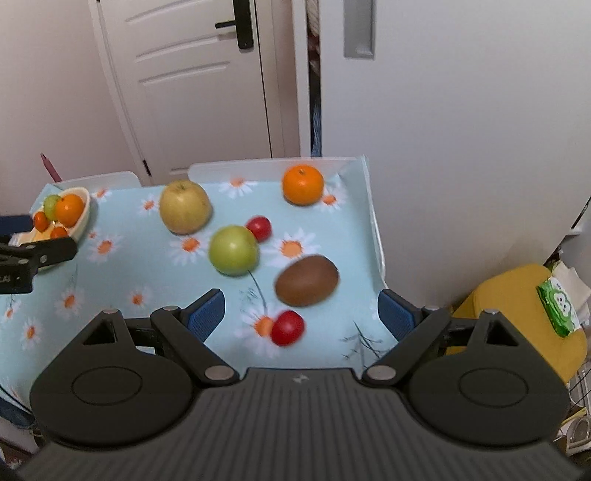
Tell me the distance from the viewpoint to point <162, 165>. Round it. Reply in plain English.
Answer: Point <162, 165> sits 145 cm from the camera.
Tell me the distance from the viewpoint to point <362, 12>. Round it. Reply in plain English.
Answer: Point <362, 12> sits 30 cm from the camera.
Tell me the distance from the viewpoint to point <280, 276>. Round it. Reply in plain English.
Answer: Point <280, 276> sits 28 cm from the camera.
Tell me the distance from the viewpoint to point <217, 335>. Round it. Reply in plain English.
Answer: Point <217, 335> sits 26 cm from the camera.
